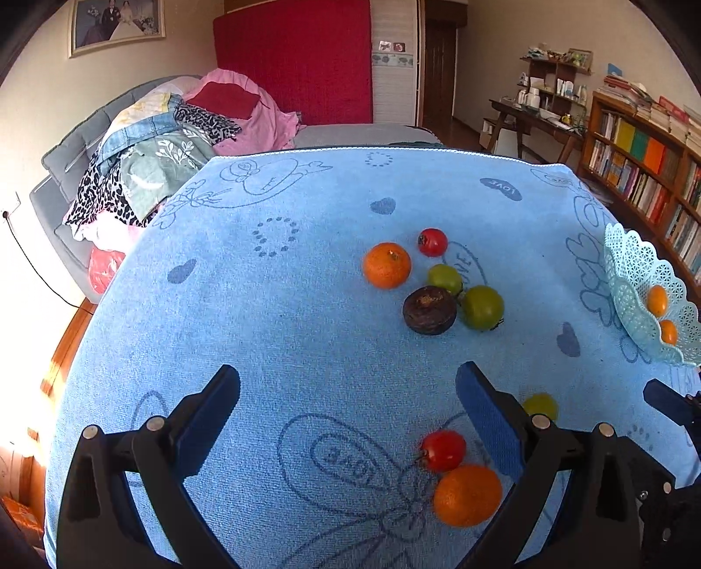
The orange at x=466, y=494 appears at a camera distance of 3.8 inches.
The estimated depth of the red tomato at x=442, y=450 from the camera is 4.9 inches.
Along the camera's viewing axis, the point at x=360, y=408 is 6.4 inches out.
